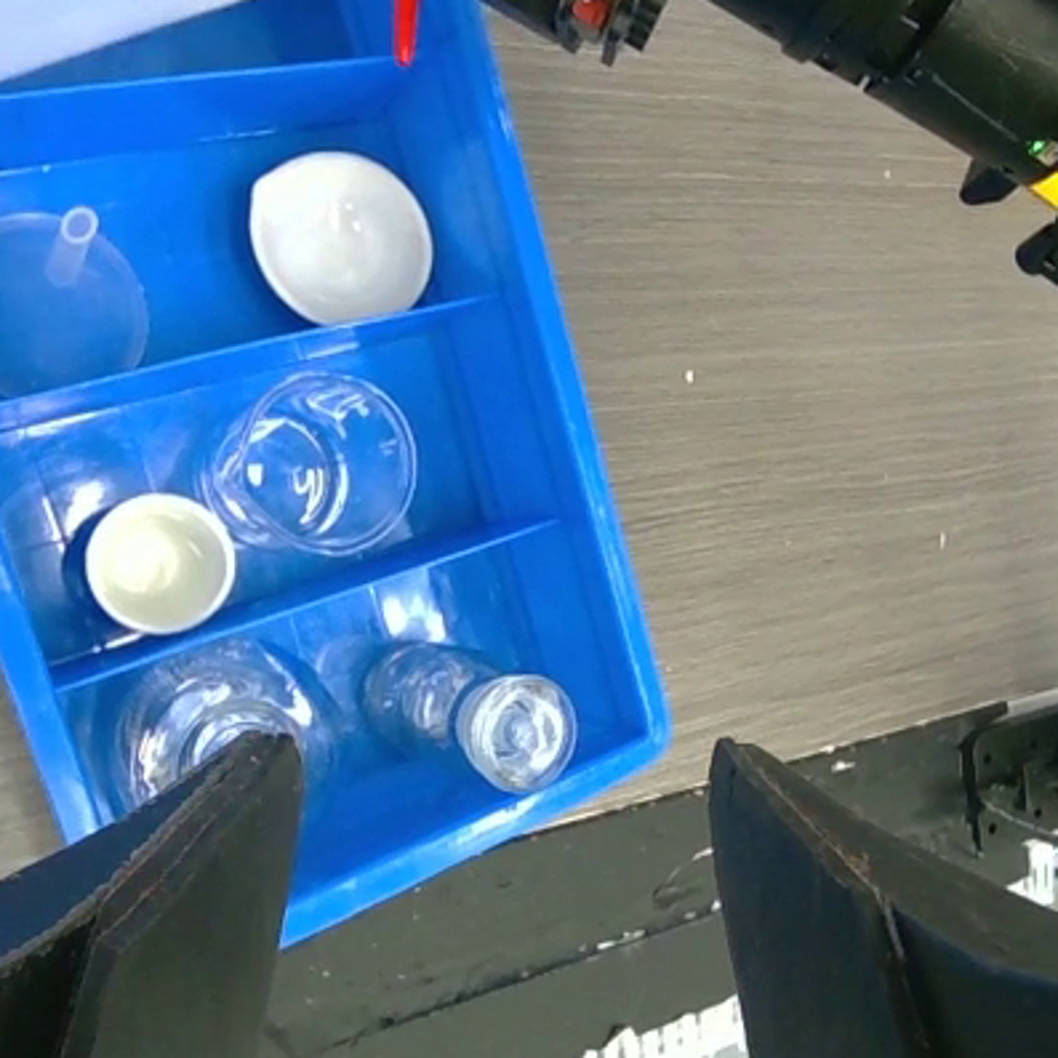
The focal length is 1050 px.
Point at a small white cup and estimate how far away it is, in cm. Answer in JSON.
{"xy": [158, 558], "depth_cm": 33.5}
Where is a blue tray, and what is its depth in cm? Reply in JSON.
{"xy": [158, 129], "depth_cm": 34.5}
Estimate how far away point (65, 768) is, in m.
0.280
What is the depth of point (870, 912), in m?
0.082
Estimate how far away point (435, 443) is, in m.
0.416
